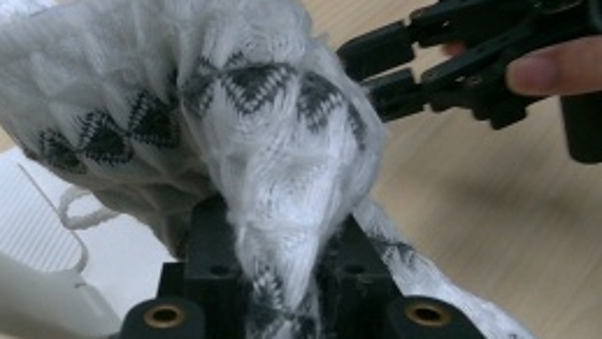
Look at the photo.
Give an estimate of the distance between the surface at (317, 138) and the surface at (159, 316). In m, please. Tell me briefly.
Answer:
Roughly 0.04 m.
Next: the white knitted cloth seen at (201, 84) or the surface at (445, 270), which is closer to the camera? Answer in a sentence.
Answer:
The nearer one is the white knitted cloth seen at (201, 84).
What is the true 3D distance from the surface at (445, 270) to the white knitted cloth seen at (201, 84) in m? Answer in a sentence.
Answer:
It's about 0.24 m.
